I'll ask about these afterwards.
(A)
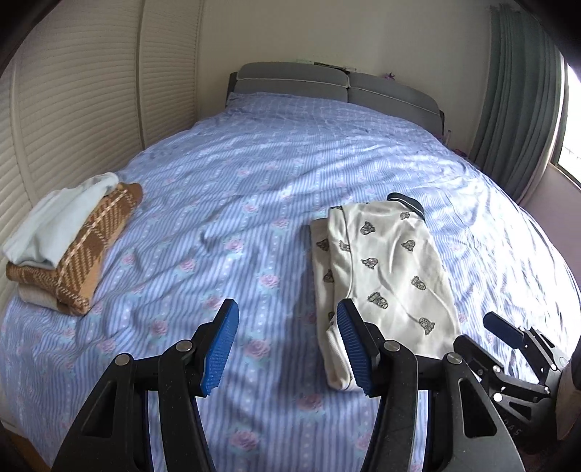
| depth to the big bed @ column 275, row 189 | 38.1cm |
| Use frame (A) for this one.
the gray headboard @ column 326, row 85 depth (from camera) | 138.6cm |
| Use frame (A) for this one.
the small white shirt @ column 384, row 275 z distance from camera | 24.6cm |
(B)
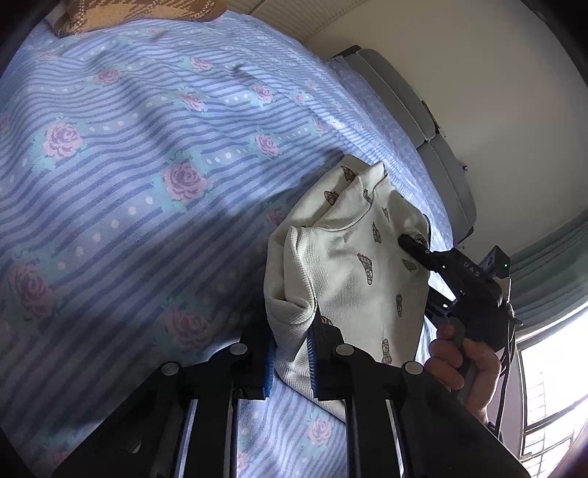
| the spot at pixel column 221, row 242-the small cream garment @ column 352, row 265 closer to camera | the spot at pixel column 221, row 242 |
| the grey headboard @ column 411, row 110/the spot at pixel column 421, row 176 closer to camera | the spot at pixel column 421, row 176 |
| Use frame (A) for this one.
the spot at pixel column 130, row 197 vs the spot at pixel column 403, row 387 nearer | the spot at pixel column 403, row 387 |
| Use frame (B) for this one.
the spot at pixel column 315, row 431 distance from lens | 9.7cm |
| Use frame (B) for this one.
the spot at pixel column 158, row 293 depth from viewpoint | 7.2cm |
